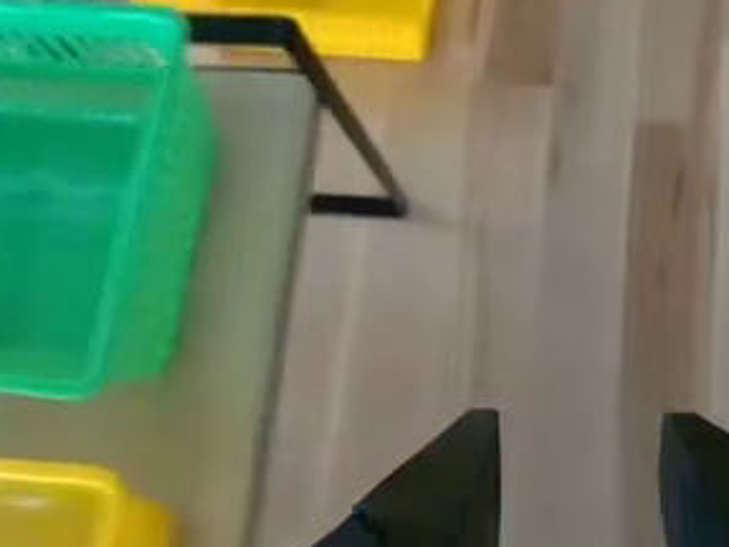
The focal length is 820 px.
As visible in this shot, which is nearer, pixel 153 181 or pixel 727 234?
pixel 153 181

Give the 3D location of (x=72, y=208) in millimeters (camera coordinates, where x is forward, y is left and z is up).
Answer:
(317, 102, 23)

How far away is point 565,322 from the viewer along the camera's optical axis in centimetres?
39.9

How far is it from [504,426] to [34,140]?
0.764ft

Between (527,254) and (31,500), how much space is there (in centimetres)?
24.4

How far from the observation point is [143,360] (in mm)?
260

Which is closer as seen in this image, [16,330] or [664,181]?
[16,330]

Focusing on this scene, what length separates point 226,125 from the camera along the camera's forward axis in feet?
0.994

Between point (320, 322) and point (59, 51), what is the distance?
180mm

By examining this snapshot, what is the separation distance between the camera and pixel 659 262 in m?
0.394

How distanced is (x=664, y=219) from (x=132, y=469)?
27.1 centimetres

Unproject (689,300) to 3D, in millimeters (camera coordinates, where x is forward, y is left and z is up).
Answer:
(384, -160, -13)

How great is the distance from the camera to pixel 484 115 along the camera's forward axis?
17.38 inches

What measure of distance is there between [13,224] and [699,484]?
29.0cm

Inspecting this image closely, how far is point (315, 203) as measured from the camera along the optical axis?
0.451 m

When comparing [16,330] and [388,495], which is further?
[16,330]

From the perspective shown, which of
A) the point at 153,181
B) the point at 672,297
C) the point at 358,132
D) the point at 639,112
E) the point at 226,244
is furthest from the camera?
the point at 639,112

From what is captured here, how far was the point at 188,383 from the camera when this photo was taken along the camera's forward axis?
0.920 feet

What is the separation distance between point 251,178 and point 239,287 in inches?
1.52

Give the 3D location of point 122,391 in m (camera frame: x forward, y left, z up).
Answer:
(0.286, 0.077, -0.039)

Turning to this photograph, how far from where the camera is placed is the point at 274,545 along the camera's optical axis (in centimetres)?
40.8

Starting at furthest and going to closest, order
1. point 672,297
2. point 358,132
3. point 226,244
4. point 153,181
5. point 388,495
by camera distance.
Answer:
point 672,297, point 358,132, point 226,244, point 153,181, point 388,495

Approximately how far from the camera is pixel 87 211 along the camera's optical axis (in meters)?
0.315
